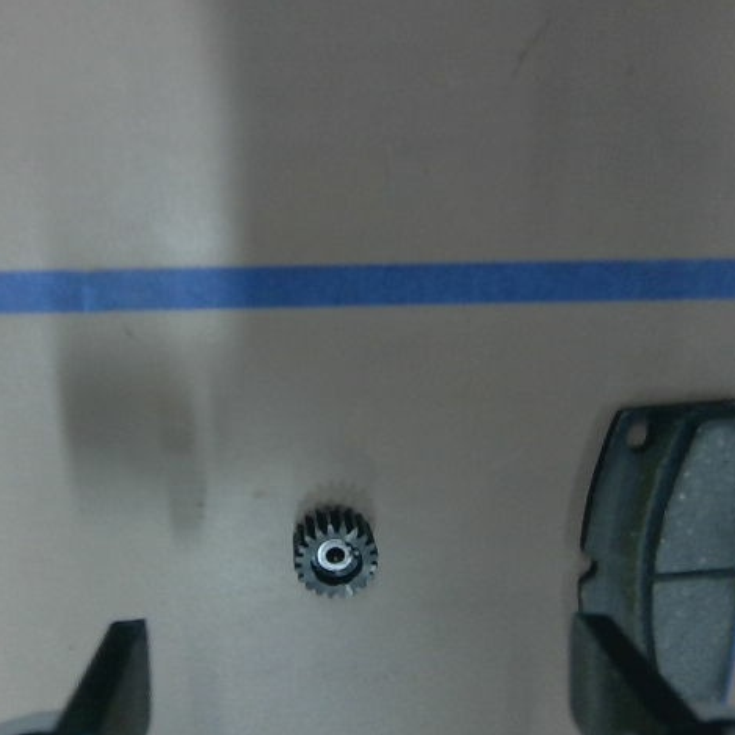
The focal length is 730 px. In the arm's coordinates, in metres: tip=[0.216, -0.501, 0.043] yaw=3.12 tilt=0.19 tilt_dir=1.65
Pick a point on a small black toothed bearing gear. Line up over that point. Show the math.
Small black toothed bearing gear: pixel (334, 541)
Spot straight below the gripper: (341, 546)
Offset right in the picture ~ -0.002 m
Offset up in the picture ~ 0.001 m
Picture right, in the arm's axes = (cos(yaw), sin(yaw)) = (cos(3.12), sin(3.12)) = (-1.000, 0.022)
Picture up, in the arm's axes = (-sin(yaw), cos(yaw)) = (-0.022, -1.000)
Move = offset right * picture right + offset up * picture up = -0.002 * (-1.000, 0.022) + 0.001 * (-0.022, -1.000) = (0.002, -0.001) m
New position = tip + move = (0.216, -0.501) + (0.002, -0.001) = (0.218, -0.502) m
Length of the move = sqrt(0.002**2 + (-0.001)**2) = 0.002 m
Lined up to begin with (within 0.02 m)? 0.002 < 0.02, so yes
